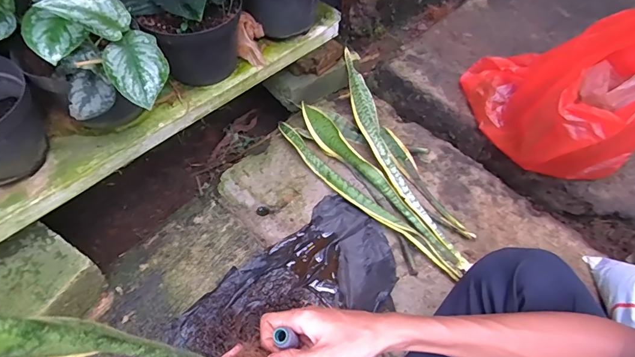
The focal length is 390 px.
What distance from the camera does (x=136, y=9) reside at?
644 mm

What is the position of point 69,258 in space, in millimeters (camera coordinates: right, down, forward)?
(-388, 125, 618)

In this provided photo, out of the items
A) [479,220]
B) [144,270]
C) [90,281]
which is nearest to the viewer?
[90,281]

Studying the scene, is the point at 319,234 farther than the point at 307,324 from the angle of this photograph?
Yes

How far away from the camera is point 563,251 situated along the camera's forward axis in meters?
0.757

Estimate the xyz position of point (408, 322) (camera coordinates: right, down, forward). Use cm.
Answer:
(9.0, 14.3, 38.8)

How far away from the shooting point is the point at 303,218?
758mm

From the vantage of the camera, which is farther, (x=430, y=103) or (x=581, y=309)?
(x=430, y=103)

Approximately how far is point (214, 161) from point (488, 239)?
638 mm

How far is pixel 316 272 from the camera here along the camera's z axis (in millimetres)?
689

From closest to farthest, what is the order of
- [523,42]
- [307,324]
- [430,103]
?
[307,324], [430,103], [523,42]

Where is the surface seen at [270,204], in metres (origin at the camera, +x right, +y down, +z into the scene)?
(-0.094, 0.052, 0.777)

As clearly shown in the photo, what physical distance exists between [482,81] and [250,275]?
2.347ft

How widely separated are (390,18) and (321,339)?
1.278m

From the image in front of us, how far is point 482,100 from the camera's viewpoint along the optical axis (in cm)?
94.0

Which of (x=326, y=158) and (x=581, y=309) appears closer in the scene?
(x=581, y=309)

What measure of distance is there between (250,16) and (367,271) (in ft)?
1.768

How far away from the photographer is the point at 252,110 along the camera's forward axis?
1.015 metres

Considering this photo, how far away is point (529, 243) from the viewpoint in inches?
30.08

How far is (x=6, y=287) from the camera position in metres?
0.595

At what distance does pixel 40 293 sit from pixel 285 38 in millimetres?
623

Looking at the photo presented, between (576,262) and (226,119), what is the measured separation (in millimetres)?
837

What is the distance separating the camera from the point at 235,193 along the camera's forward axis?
0.787 metres
